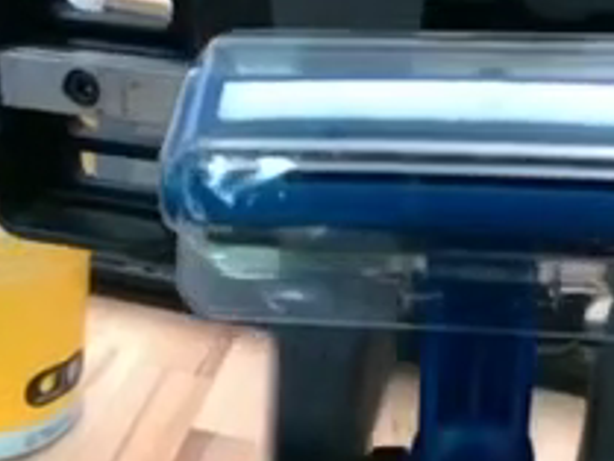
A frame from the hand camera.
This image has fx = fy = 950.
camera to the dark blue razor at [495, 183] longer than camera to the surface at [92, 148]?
Nope.
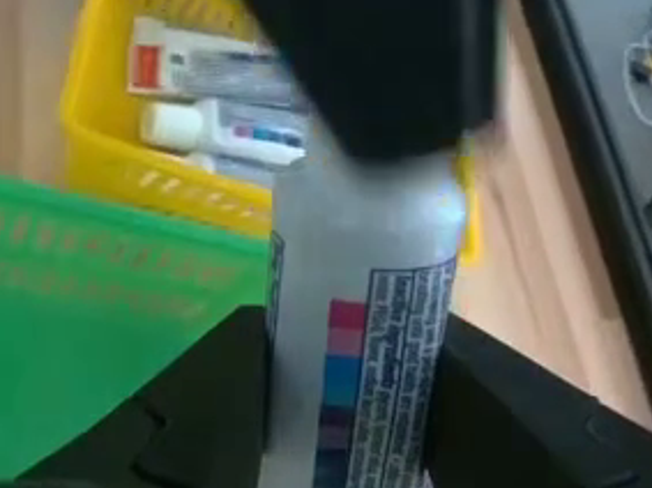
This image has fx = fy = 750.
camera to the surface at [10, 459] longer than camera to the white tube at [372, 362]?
Yep.
